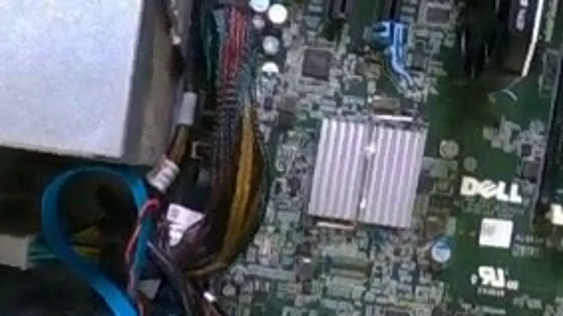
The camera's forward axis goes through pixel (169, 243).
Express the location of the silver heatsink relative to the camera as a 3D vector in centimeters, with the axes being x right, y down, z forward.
(8.3, -2.9, 32.7)

